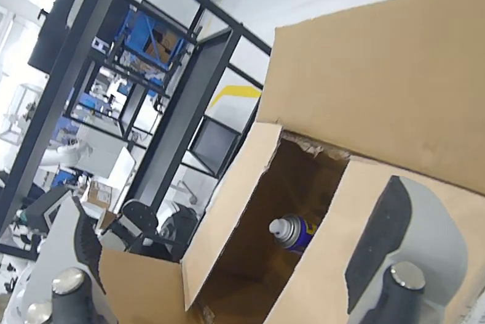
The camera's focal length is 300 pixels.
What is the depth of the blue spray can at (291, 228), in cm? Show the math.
Physical size ≈ 3.8 cm
Edges: (282, 245), (299, 216)
Size in the image = √((299 - 282)² + (245 - 216)²) = 34 px
Distance from the camera = focal length × physical size / size in the image = 300 × 3.8 / 34 = 33.5 cm
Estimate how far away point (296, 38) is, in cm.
33.8
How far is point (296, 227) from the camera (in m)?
0.34
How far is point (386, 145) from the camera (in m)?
0.22
